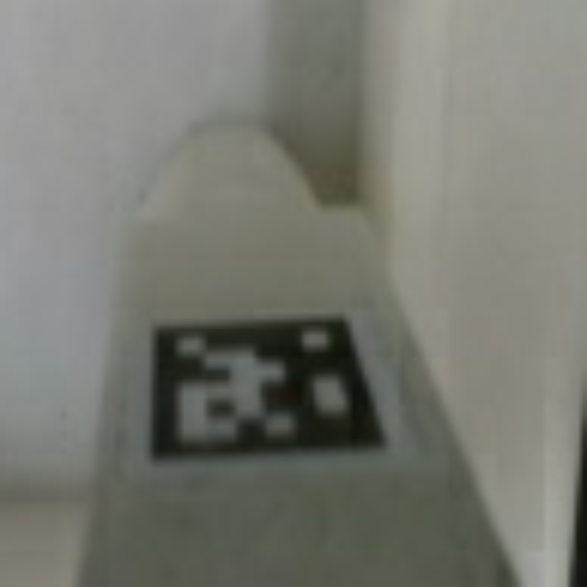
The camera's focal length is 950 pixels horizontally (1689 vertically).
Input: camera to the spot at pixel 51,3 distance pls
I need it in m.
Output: 0.14 m
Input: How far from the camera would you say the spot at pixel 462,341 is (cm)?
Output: 13 cm
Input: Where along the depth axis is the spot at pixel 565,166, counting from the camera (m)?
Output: 0.13 m
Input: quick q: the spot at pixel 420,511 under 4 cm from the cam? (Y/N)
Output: N
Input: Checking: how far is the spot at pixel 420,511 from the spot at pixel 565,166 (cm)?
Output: 6 cm
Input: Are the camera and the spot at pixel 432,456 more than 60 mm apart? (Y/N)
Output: Y
